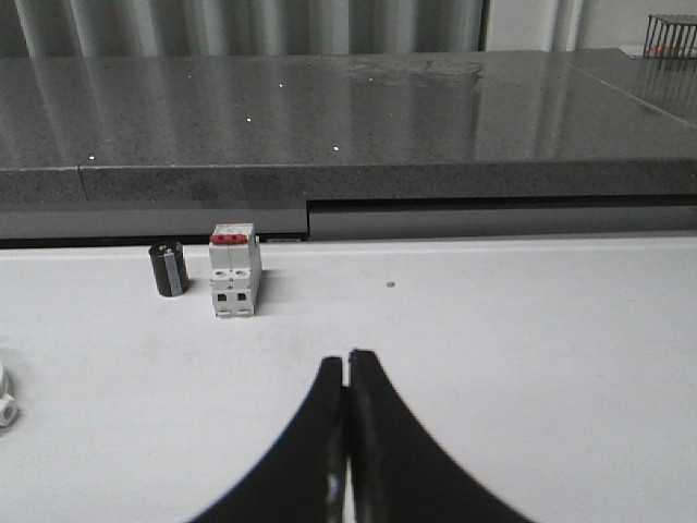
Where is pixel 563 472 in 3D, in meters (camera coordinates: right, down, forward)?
(0.137, 0.140, 0.339)

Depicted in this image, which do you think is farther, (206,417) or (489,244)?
(489,244)

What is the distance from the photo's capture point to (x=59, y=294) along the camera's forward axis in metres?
0.515

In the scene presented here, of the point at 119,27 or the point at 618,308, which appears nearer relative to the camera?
the point at 618,308

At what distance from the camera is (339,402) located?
9.1cm

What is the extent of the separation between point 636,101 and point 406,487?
796mm

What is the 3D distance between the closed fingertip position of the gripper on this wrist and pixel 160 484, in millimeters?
273

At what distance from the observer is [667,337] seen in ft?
1.476

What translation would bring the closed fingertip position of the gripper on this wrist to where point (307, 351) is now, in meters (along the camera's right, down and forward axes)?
(-0.033, 0.052, 0.323)

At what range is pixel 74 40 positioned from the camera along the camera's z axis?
1087 millimetres

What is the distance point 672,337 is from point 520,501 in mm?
225

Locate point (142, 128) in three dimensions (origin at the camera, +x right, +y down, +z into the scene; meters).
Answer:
(-0.248, -0.148, 0.659)

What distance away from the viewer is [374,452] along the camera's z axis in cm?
7.7

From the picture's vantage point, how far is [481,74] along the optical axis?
2.921 feet

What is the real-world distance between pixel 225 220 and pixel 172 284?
0.377 feet

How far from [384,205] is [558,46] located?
2.290 ft

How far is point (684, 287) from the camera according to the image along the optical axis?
1.681 ft

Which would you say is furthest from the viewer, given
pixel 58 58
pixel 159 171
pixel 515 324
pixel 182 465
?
pixel 58 58

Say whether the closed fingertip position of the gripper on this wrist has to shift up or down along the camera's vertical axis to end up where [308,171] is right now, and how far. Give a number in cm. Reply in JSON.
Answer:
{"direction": "up", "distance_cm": 11.2}

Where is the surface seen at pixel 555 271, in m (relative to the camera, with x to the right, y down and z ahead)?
(0.210, 0.023, 0.537)

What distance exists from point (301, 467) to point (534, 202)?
0.569 metres

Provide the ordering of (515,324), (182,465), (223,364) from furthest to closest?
(515,324) > (223,364) > (182,465)

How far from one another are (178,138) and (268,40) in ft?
1.738

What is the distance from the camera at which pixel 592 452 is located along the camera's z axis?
1.152 feet

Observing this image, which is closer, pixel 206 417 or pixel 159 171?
pixel 206 417

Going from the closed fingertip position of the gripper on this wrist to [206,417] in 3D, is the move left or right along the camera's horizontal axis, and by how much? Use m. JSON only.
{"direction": "left", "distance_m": 0.101}

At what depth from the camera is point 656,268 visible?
1.774 ft
